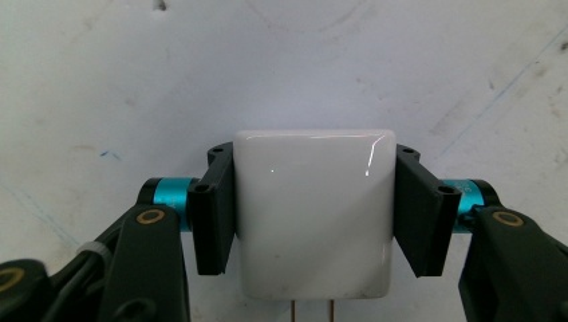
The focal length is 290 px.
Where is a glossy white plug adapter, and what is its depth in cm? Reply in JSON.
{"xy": [314, 187], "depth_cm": 7.2}
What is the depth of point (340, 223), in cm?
7.4
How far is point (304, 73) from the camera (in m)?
0.11
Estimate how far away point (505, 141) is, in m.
0.11
